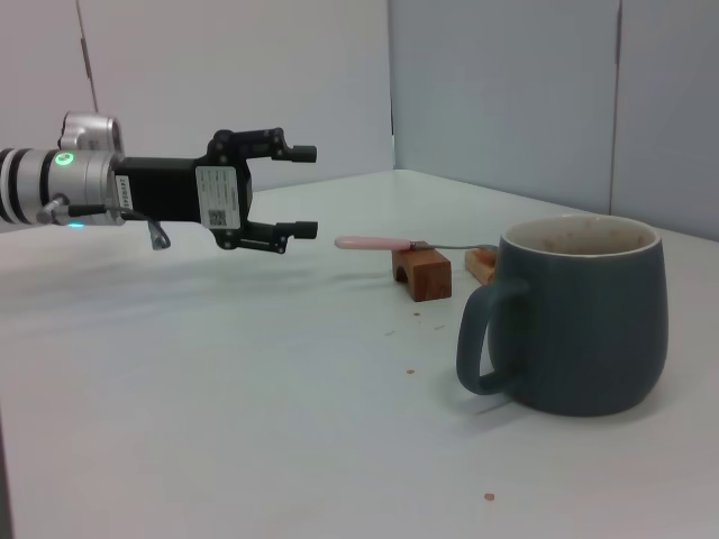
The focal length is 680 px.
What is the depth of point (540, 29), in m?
0.74
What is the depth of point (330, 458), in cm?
33.2
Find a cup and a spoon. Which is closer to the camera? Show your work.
Cup: pixel (580, 314), depth: about 33.4 cm
Spoon: pixel (387, 241), depth: about 54.5 cm
Depths: 33.4 < 54.5
Closer: cup
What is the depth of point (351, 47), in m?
0.95
